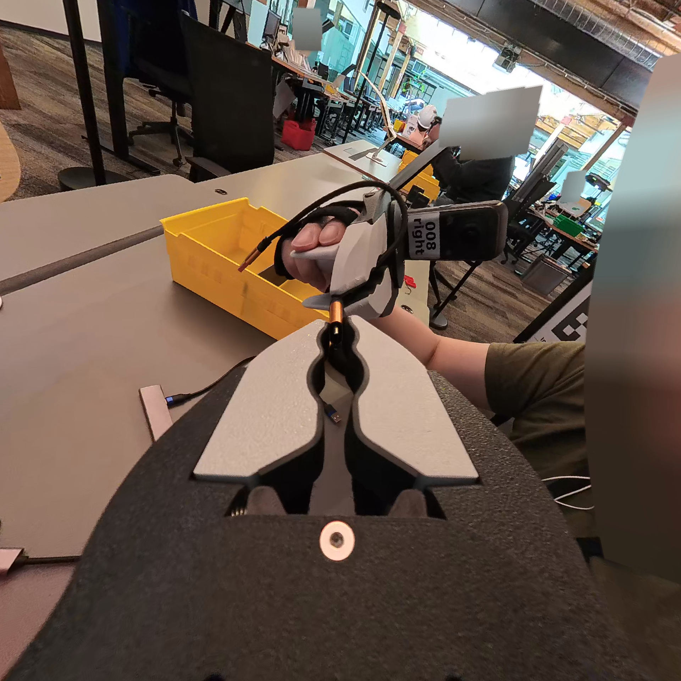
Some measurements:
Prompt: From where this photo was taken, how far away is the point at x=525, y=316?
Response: The depth is 120.9 in.

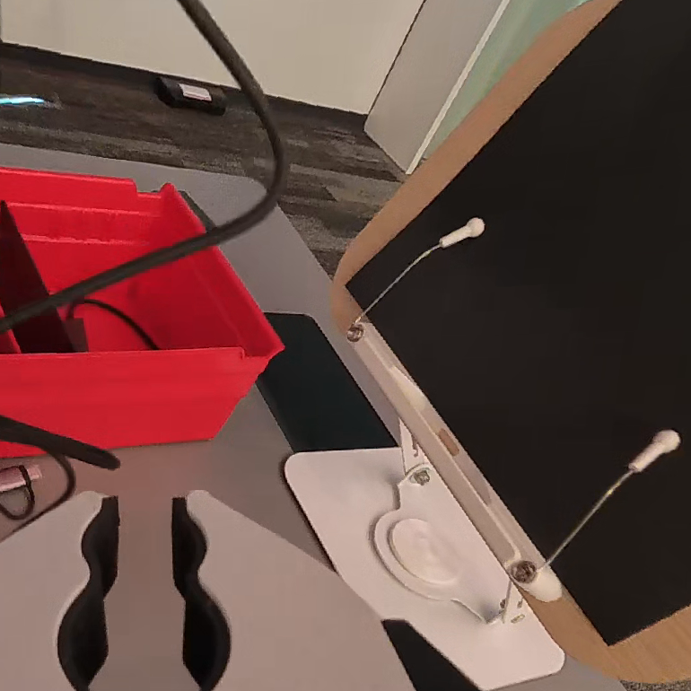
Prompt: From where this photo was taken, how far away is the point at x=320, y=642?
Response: The depth is 3.5 in.

